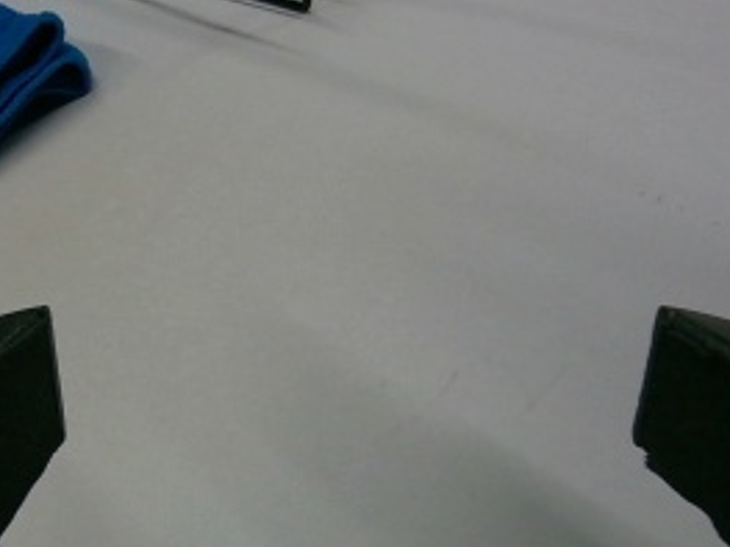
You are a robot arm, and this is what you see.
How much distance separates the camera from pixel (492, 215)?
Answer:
I'd say 185 mm.
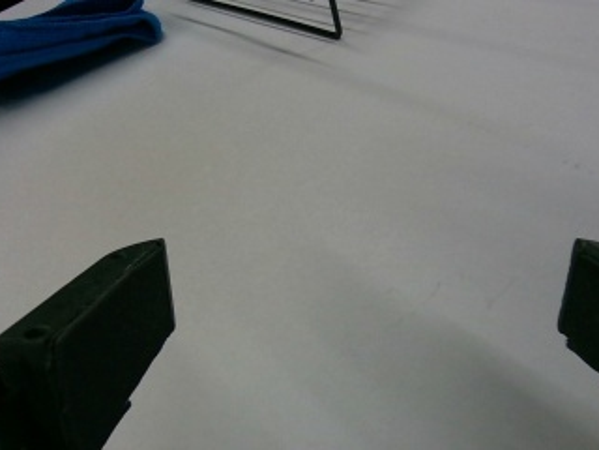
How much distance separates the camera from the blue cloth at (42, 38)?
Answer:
I'd say 313 mm.
